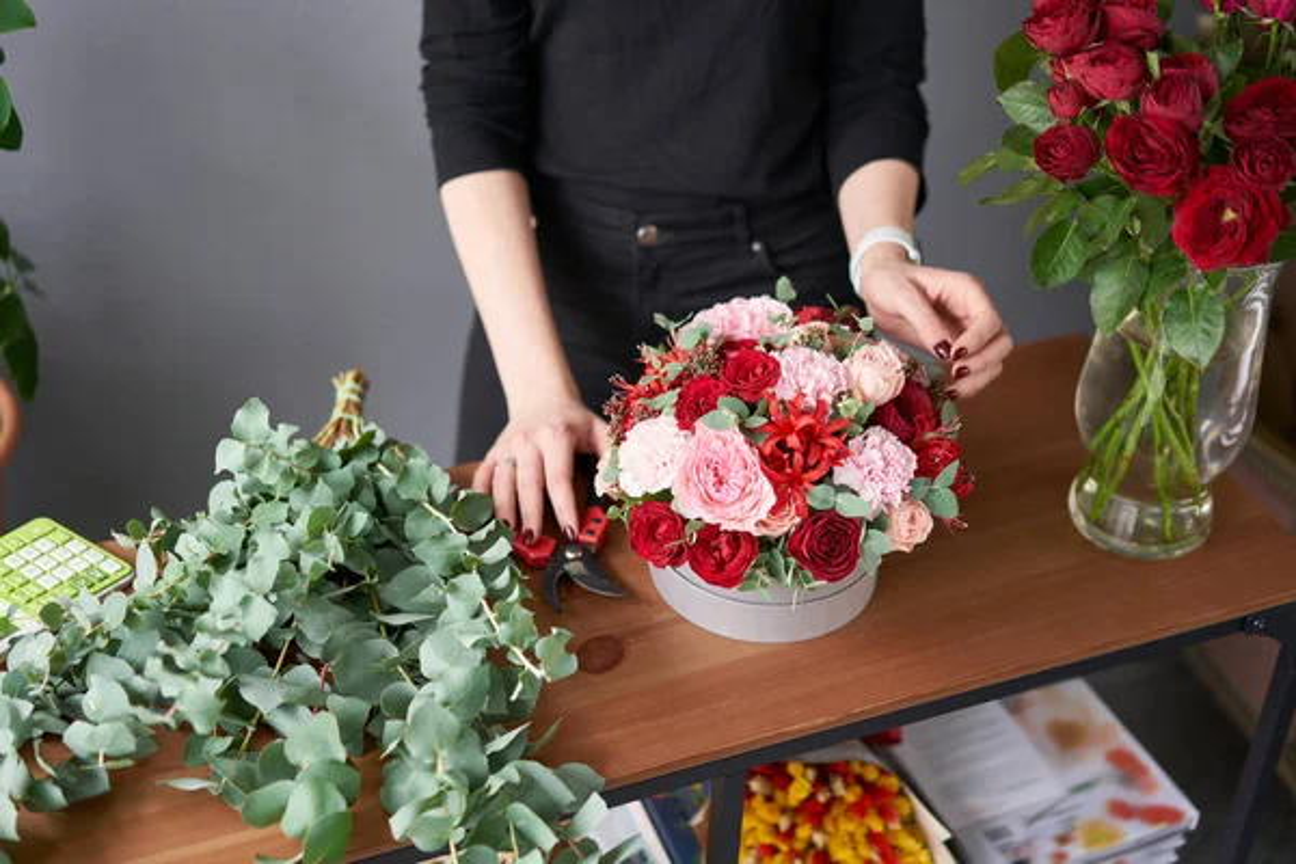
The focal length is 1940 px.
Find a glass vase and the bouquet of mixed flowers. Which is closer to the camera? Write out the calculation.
Glass vase: at (1167, 420), depth ≈ 157.1 cm
Bouquet of mixed flowers: at (780, 448), depth ≈ 140.3 cm
Depths: 140.3 < 157.1
Closer to the camera: bouquet of mixed flowers
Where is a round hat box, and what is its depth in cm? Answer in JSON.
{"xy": [765, 605], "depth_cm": 149.9}
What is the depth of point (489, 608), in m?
1.450
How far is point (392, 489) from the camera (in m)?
1.554
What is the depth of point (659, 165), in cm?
196.8
